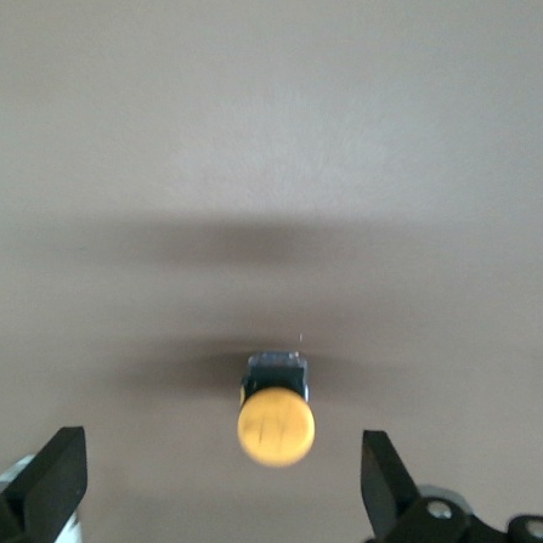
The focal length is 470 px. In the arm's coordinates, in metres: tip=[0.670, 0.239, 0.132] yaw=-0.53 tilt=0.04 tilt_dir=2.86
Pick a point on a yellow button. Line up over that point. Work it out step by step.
Yellow button: at (276, 422)
Where the gripper would land: (249, 339)
Error right in the image ≈ 0.017 m
Error up in the image ≈ -0.023 m
Image right, in the arm's axes = (cos(yaw), sin(yaw)) = (cos(-0.53), sin(-0.53)) = (0.863, -0.506)
Image up, in the arm's axes = (-sin(yaw), cos(yaw)) = (0.506, 0.863)
Move = error right · image right + error up · image up = 0.017 · (0.863, -0.506) + (-0.023) · (0.506, 0.863) = (0.003, -0.028) m
Goal = tip + move = (0.670, 0.239) + (0.003, -0.028) = (0.673, 0.211) m
Distance to move = √(0.003² + (-0.028)²) = 0.028 m
Lined up before the move (within 0.02 m)? 0.028 ≥ 0.02, so no
